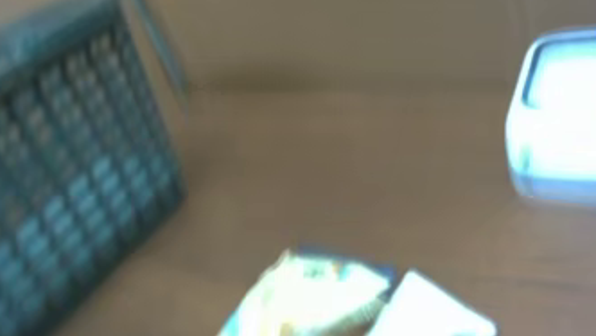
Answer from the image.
**Distance between the spot at pixel (555, 110) and the spot at pixel (139, 20) please
[1] 178.1cm [2] 82.2cm**
[2]

**How far off is the spot at pixel (562, 42) from whoever took this picture?
[1] 57.1cm [2] 118.9cm**
[1]

**How far from the camera would you say the spot at pixel (192, 254) is?
[1] 165.1cm [2] 103.8cm [3] 65.2cm [4] 262.7cm**
[3]

**What's the camera's distance to the spot at pixel (555, 67)?
[1] 26.8cm [2] 55.8cm**
[2]

**dist the spot at pixel (562, 42) to the spot at pixel (306, 60)?
[1] 24.1cm [2] 41.0cm [3] 14.2cm**
[2]

**So which is further, the spot at pixel (555, 110) or the spot at pixel (424, 40)?
[1] the spot at pixel (424, 40) [2] the spot at pixel (555, 110)**
[1]

**need distance the spot at pixel (424, 40) to the spot at pixel (555, 67)
[1] 39.1cm [2] 21.9cm**
[2]

